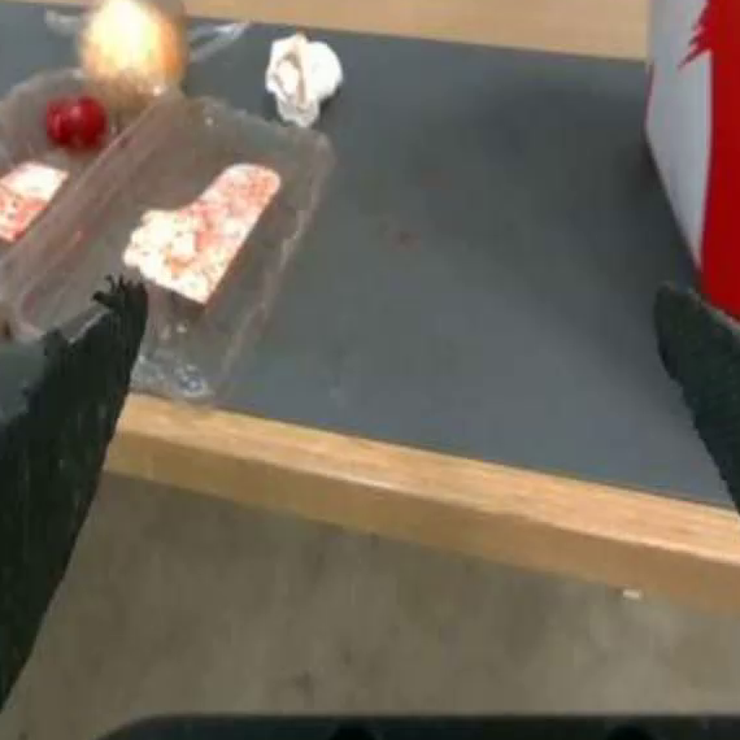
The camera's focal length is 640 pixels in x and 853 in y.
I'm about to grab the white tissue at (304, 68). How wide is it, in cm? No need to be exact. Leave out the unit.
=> 5
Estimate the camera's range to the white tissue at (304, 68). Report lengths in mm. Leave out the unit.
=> 453
